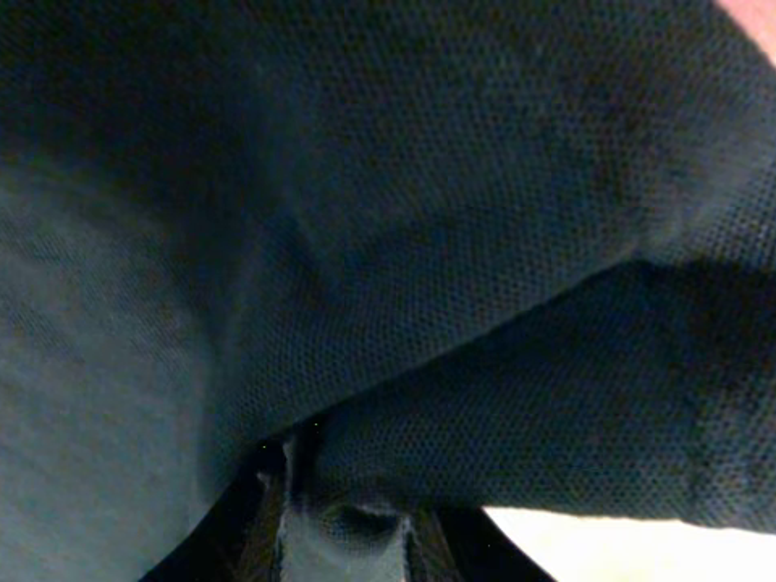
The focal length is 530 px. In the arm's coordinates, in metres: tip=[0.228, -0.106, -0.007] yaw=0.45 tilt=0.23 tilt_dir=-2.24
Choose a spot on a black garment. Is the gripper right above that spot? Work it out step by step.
Black garment: pixel (450, 223)
Going straight down, the gripper lands at: (338, 481)
Offset right in the image: about 0.014 m
Offset up in the image: about 0.052 m
Image right, in the arm's axes = (cos(yaw), sin(yaw)) = (cos(0.45), sin(0.45)) = (0.900, 0.435)
Image up, in the arm's axes = (-sin(yaw), cos(yaw)) = (-0.435, 0.900)
Move = offset right * image right + offset up * image up = 0.014 * (0.900, 0.435) + 0.052 * (-0.435, 0.900) = (-0.010, 0.053) m
New position = tip + move = (0.228, -0.106) + (-0.010, 0.053) = (0.218, -0.053) m
Distance to move = sqrt((-0.010)^2 + 0.053^2) = 0.054 m
Lined up (within 0.02 m)? 0.054 >= 0.02, so no
